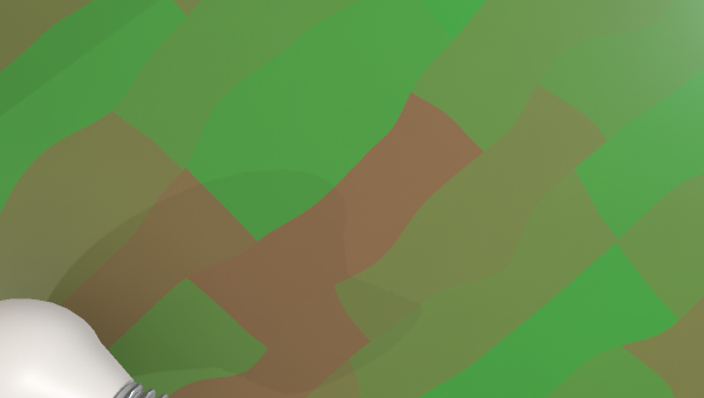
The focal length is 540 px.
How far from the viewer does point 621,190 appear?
0.555 ft

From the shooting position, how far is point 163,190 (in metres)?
0.185

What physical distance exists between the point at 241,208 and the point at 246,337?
0.148 ft

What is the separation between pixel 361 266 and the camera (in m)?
0.182

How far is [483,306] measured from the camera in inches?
7.11

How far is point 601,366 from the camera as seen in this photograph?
0.591 feet

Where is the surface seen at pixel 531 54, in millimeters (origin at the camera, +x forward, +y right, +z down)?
(165, 56, -45)

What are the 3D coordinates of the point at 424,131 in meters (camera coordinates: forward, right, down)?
(0.173, 0.024, -0.022)

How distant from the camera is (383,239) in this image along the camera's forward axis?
18.0 cm

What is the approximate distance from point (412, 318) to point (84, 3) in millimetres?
143

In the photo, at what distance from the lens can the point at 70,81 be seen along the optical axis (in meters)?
0.181

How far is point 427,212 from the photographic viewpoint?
17.7cm
